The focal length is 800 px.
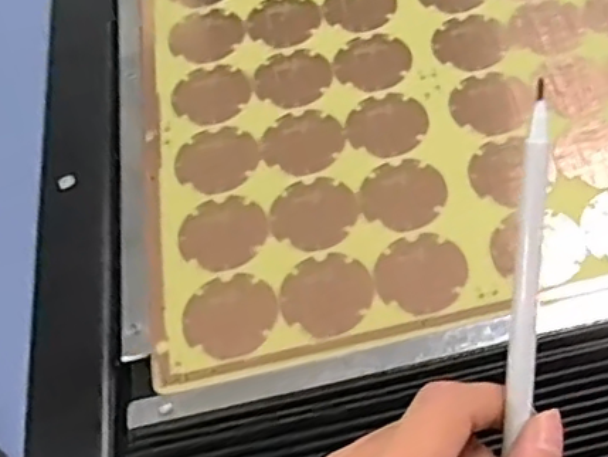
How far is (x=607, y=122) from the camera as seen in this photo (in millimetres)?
415

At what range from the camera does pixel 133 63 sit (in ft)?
1.660

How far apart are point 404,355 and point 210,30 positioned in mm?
247

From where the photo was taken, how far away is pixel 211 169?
0.449m

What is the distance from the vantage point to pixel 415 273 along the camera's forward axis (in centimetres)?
39.0

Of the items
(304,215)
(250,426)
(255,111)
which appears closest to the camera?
(250,426)

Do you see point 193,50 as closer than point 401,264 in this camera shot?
No

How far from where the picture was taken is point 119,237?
1.445 feet

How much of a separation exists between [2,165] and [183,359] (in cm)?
17.0

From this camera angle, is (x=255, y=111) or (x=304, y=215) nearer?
(x=304, y=215)

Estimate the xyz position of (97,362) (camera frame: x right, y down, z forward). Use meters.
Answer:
(-0.095, 0.064, 0.403)

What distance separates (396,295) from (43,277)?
7.09 inches

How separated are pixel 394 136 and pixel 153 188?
0.131 metres

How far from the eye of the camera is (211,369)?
15.17 inches

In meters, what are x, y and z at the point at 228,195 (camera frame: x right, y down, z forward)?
(-0.037, -0.017, 0.438)

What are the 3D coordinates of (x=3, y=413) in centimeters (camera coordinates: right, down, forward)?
(-13.4, 8.5, 39.9)

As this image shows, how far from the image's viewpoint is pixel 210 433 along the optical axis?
0.372 m

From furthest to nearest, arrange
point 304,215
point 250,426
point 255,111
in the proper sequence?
1. point 255,111
2. point 304,215
3. point 250,426

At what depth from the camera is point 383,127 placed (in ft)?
1.443

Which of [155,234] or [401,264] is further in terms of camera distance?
[155,234]

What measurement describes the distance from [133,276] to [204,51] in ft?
0.495

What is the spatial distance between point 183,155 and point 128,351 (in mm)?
114

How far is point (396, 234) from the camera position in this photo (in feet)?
1.327
